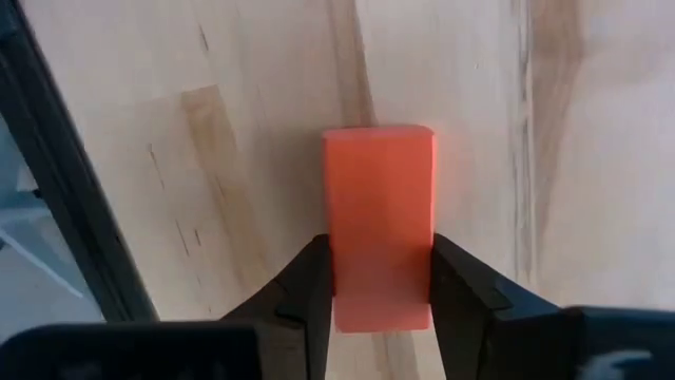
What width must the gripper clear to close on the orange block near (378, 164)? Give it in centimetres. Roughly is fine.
3 centimetres
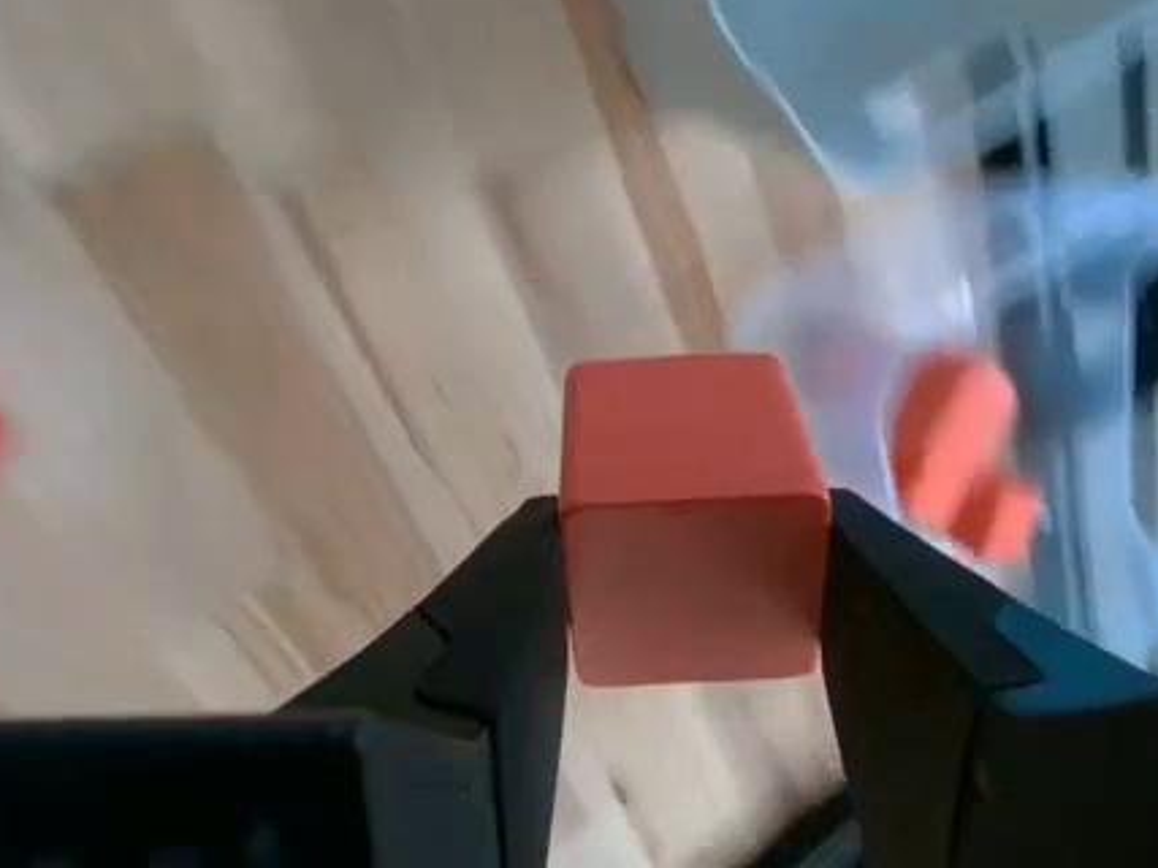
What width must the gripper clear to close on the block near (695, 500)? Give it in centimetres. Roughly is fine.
3 centimetres
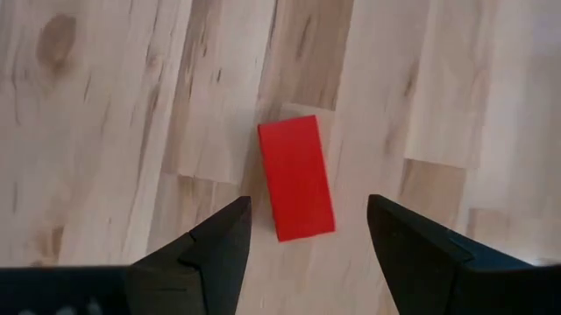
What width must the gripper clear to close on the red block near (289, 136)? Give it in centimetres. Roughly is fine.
3 centimetres
